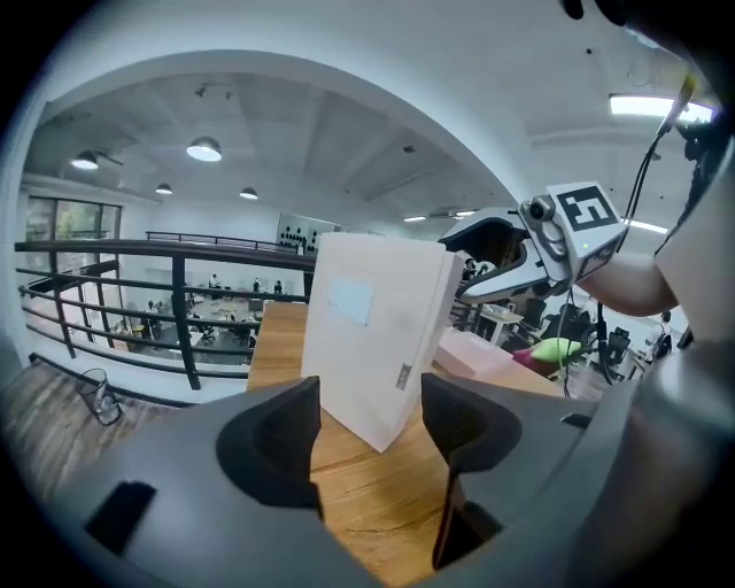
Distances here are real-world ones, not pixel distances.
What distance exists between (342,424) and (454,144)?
1795 millimetres

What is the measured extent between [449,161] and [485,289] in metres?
4.13

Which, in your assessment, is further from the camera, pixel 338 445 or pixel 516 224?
pixel 338 445

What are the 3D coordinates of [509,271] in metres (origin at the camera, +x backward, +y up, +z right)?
(-0.146, 0.020, 0.142)

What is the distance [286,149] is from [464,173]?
4.45 m

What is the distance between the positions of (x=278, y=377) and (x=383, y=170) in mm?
5165

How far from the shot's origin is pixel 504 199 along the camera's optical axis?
161.8 centimetres

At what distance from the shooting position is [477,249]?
21.7 centimetres

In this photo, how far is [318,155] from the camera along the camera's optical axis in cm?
385.2

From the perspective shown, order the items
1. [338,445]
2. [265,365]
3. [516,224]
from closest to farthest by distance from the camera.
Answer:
[516,224], [338,445], [265,365]

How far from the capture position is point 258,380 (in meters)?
0.31

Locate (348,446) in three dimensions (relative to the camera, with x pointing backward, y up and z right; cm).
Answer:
(-22.9, -25.5, -3.3)

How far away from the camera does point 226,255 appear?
2.315ft

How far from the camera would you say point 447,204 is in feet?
16.41

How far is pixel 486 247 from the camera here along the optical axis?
8.29 inches

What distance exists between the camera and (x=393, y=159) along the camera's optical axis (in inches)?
136.64

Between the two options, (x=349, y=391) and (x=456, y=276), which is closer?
(x=456, y=276)

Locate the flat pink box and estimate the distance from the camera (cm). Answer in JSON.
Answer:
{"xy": [478, 350], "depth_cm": 55.1}
